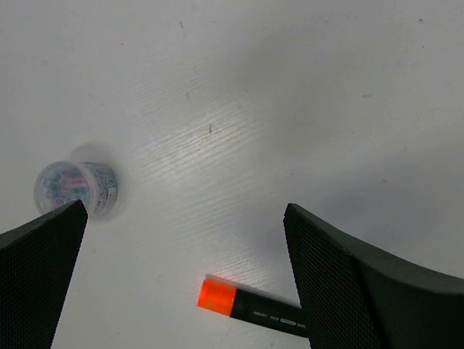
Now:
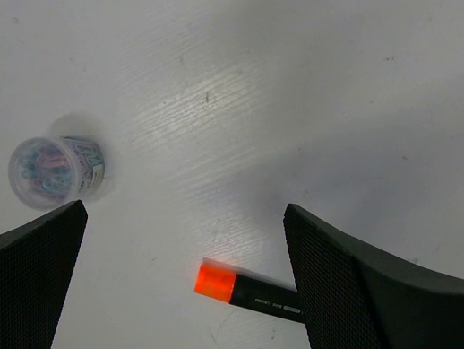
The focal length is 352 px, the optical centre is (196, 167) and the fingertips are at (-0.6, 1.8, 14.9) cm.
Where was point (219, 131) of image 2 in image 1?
[220, 158]
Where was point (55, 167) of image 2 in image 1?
[75, 188]
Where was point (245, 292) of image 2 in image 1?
[244, 305]
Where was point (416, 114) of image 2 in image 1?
[392, 143]
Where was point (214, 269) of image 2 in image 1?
[216, 284]
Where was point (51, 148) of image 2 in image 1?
[73, 171]
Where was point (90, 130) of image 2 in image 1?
[105, 157]
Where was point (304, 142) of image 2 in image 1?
[295, 168]
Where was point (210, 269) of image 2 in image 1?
[212, 284]
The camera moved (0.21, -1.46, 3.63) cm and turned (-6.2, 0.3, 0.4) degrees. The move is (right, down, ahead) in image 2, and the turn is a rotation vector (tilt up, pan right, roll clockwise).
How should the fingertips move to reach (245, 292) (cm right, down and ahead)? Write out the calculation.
In image 1: (244, 305)
Lens distortion: small
Without the rotation = (244, 305) rotated by (6.2, -0.3, -0.4) degrees = (241, 262)
Disparity in y = 262 − 292 = -30 px
Pixels from centre = 262 − 167 = 95 px
Depth = (focal length × move down − pixels from centre × move ahead) ÷ disparity = (352 × (-1.46) − 95 × 3.63) ÷ (-30) = (-513.92 − 344.85) ÷ (-30) = -858.77 ÷ (-30) = 28.6 cm
Right of the camera = (x − centre x) × depth ÷ focal length = (245 − 196) × 28.6 ÷ 352 = 4.0 cm
Down from the camera = (y − centre y) × depth ÷ focal length = (292 − 167) × 28.6 ÷ 352 = 10.2 cm
From the fingertips = (right, down, depth) − fingertips = (4.0, 10.2, 28.6) − (-0.6, 1.8, 14.9) = (4.6, 8.4, 13.7) cm
Between the fingers? no
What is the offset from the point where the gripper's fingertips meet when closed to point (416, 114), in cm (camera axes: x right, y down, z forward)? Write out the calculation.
In image 1: (392, 143)
Lens distortion: small
Without the rotation = (392, 143) rotated by (6.2, -0.3, -0.4) degrees = (392, 103)
Disparity in x = 392 − 416 = -24 px
Pixels from centre = 392 − 196 = 196 px
Depth = (focal length × move right − pixels from centre × move ahead) ÷ disparity = (352 × 0.21 − 196 × 3.63) ÷ (-24) = (73.92 − 711.48) ÷ (-24) = -637.56 ÷ (-24) = 26.6 cm
Right of the camera ≈ 16.9 cm
Down from the camera ≈ -4.0 cm
From the fingertips = (right, down, depth) − fingertips = (16.9, -4.0, 26.6) − (-0.6, 1.8, 14.9) = (17.5, -5.8, 11.7) cm
Between the fingers? no
